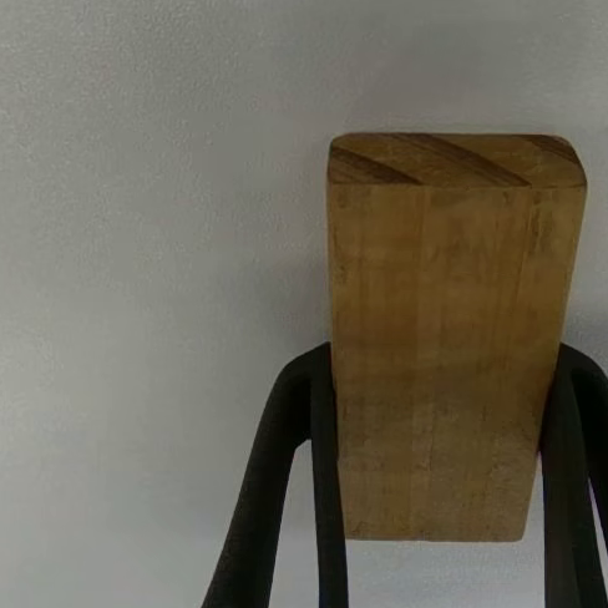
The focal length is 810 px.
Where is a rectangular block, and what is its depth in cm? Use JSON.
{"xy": [455, 206], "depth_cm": 10.7}
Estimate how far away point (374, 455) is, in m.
0.133
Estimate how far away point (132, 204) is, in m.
0.132
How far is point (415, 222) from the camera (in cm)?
10.9
